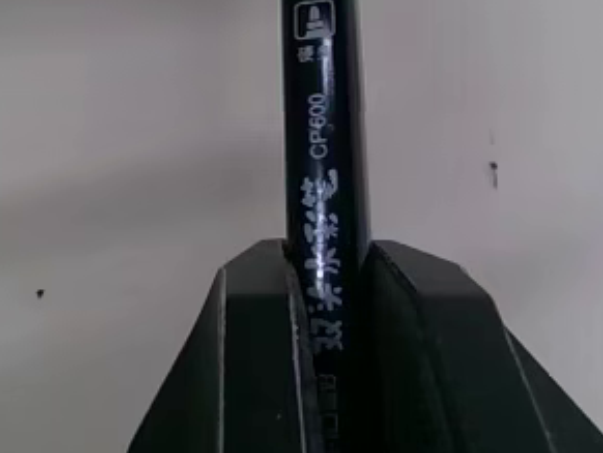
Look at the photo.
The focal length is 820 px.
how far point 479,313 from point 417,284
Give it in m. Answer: About 0.007m.
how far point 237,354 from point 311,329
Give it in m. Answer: About 0.021m.
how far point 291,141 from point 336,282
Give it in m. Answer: About 0.019m.
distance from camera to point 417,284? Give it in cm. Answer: About 7.9cm.
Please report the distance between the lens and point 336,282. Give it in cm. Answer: About 9.2cm.
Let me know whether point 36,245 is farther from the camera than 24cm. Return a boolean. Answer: False
